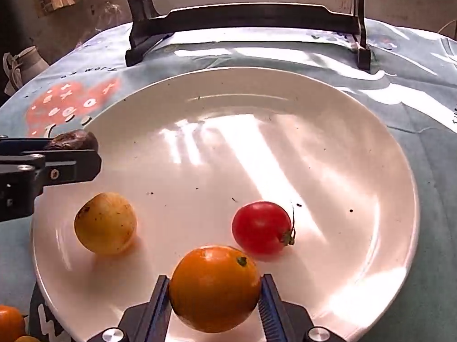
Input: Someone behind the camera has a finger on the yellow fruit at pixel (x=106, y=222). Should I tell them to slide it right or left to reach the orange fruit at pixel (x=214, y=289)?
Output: Right.
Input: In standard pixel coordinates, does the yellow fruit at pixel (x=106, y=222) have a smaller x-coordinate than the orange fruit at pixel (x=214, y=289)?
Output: Yes.
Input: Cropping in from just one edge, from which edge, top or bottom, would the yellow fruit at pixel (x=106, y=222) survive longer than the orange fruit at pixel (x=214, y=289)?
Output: Bottom.
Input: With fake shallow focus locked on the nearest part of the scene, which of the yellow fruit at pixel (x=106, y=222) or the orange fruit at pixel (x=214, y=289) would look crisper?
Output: The orange fruit.
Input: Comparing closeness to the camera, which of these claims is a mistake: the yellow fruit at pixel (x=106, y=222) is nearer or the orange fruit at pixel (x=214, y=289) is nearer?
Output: The yellow fruit is nearer.
